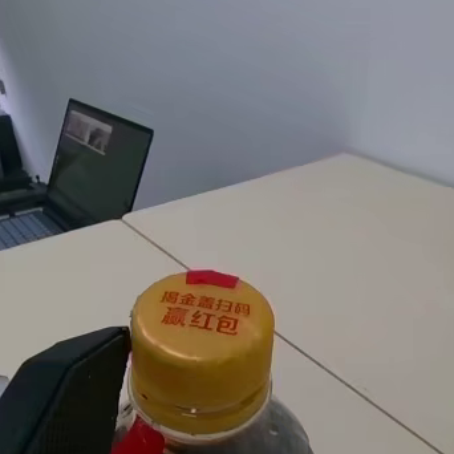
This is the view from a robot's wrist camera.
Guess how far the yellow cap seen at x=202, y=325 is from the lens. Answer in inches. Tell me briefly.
The camera sees the yellow cap seen at x=202, y=325 at a depth of 3.7 inches.
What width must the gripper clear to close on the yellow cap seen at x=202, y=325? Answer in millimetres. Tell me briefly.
Side to side, the width of the yellow cap seen at x=202, y=325 is about 26 millimetres.
